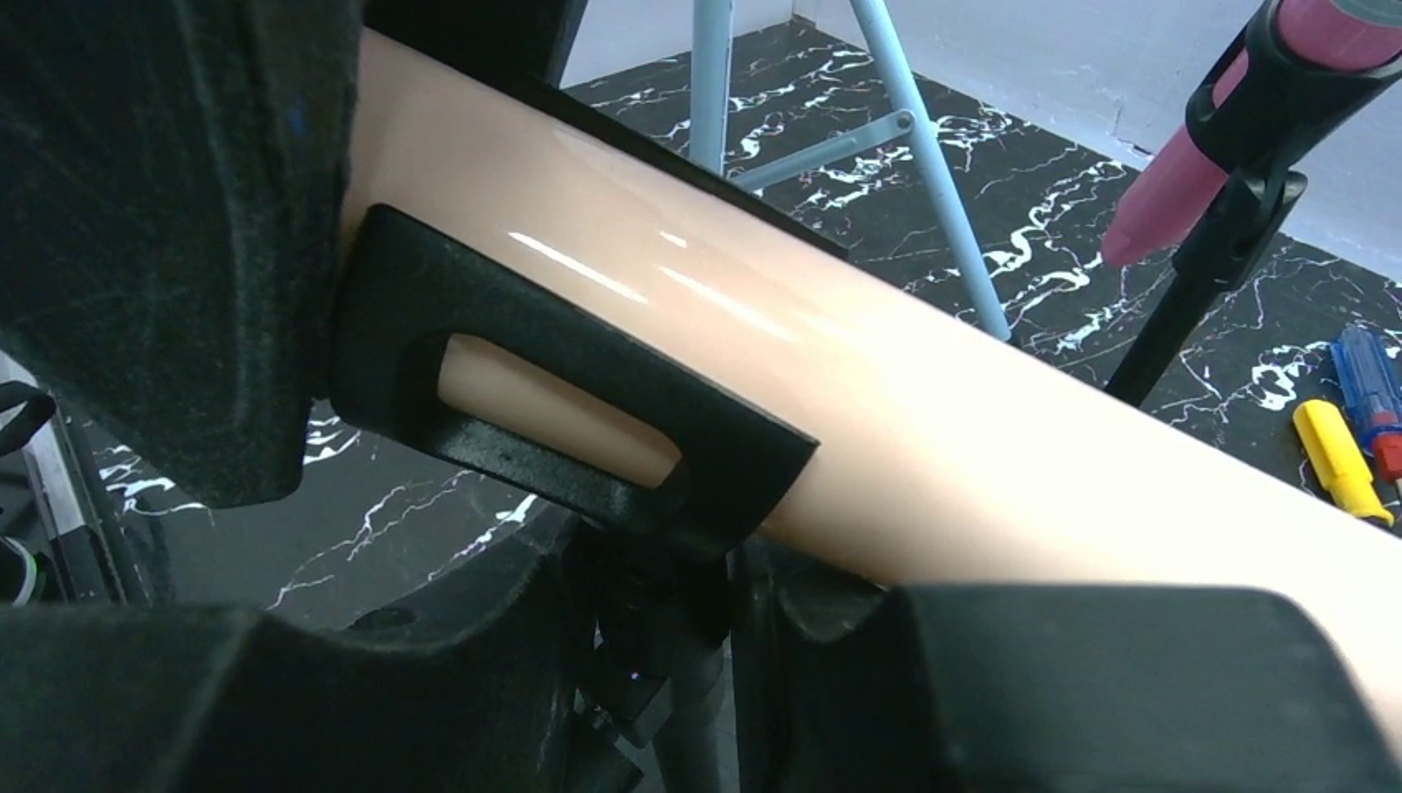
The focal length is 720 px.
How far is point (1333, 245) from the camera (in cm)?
51.5
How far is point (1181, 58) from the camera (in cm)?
54.8
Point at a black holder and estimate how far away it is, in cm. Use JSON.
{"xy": [1292, 99], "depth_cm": 21.7}
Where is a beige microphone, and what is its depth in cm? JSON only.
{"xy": [936, 413], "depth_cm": 7.5}
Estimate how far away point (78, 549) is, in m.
0.307
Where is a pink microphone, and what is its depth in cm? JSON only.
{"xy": [1171, 185], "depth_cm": 27.9}
